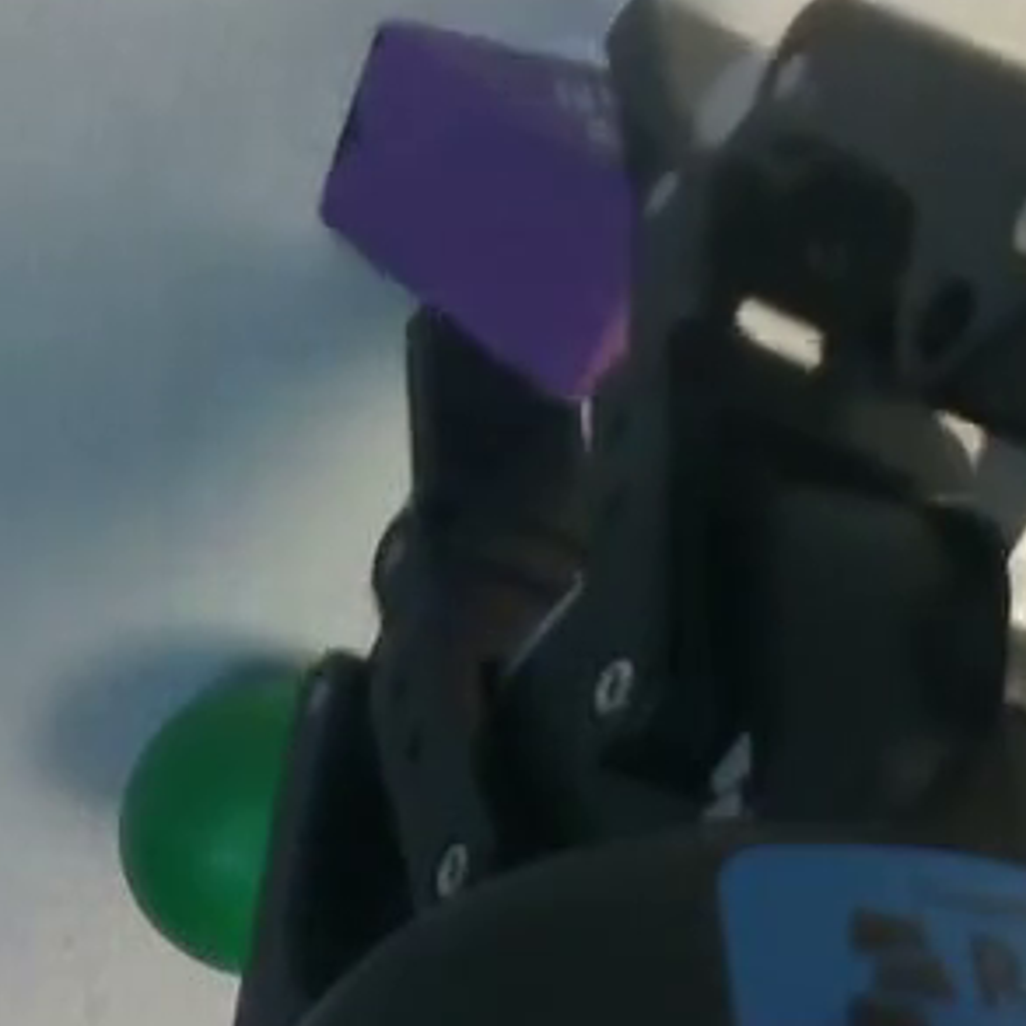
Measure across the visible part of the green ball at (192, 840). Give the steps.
Real span ~ 3.8 cm
Endpoints: (172, 942), (225, 681)
Apparent span = sqrt((225 - 172)**2 + (942 - 681)**2) = 266 px
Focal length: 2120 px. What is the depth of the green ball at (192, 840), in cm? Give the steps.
Depth = focal length * real span / apparent span = 2120 * 3.8 / 266 = 30.3 cm
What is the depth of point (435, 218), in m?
0.251
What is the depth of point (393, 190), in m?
0.255
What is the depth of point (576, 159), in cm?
23.4
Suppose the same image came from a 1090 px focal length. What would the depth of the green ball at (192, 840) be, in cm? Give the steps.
Depth = focal length * real span / apparent span = 1090 * 3.8 / 266 = 15.6 cm
